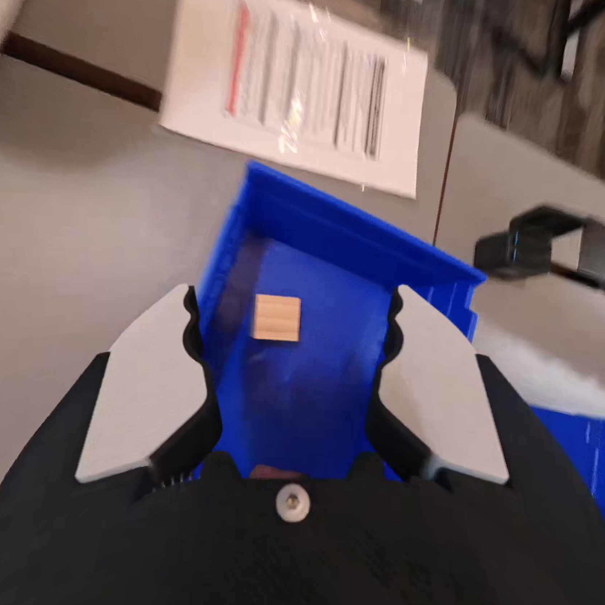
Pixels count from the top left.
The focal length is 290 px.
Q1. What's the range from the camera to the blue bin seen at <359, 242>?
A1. 25.4 cm

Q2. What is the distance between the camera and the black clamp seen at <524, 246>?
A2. 37.1 cm

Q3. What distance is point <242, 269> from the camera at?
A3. 28.9 cm

